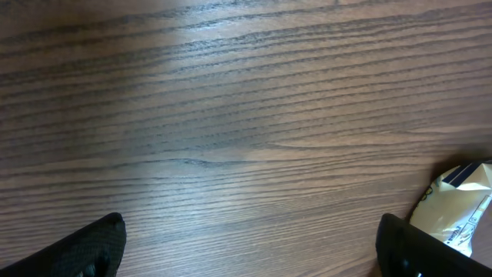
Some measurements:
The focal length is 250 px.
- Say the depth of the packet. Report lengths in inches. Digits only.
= 10.4
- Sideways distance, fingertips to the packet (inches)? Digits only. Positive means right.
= 8.8
